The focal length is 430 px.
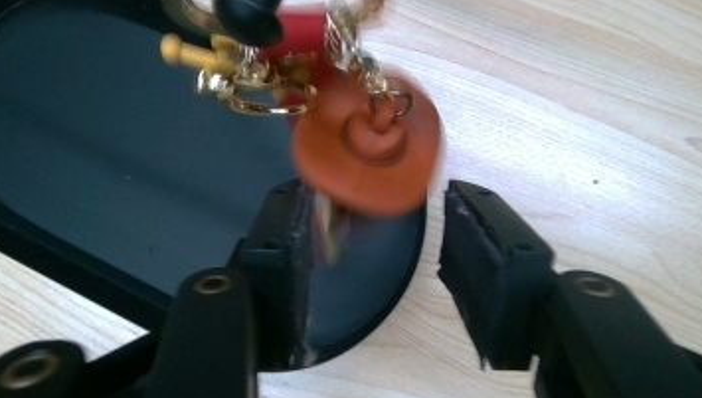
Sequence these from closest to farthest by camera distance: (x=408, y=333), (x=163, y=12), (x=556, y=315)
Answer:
(x=556, y=315) < (x=408, y=333) < (x=163, y=12)

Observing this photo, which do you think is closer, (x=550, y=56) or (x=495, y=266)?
(x=495, y=266)

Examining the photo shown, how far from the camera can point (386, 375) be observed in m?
0.222

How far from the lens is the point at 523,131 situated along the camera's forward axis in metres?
0.231

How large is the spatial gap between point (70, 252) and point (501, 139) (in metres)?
0.246

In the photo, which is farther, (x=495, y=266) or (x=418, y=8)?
(x=418, y=8)

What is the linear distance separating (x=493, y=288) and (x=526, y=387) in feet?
0.570

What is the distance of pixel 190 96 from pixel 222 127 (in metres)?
0.027

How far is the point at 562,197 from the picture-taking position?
22.6 centimetres

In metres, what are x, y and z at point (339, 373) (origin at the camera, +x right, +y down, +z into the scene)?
(-0.006, 0.091, 0.223)

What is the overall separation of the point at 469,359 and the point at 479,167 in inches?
3.92

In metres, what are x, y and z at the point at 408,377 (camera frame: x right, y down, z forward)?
(0.030, 0.092, 0.221)

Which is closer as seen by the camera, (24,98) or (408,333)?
(408,333)

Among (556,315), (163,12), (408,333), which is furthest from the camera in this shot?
(163,12)

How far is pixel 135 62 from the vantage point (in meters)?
0.246

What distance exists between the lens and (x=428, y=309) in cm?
22.4

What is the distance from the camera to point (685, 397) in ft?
0.163

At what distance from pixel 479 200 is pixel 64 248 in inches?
9.47

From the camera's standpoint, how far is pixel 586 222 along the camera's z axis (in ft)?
0.735

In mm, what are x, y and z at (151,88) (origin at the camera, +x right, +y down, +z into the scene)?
(-115, -64, 244)

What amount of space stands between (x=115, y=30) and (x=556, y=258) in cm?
27.8

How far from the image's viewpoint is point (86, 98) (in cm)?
24.6

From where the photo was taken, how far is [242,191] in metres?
0.234
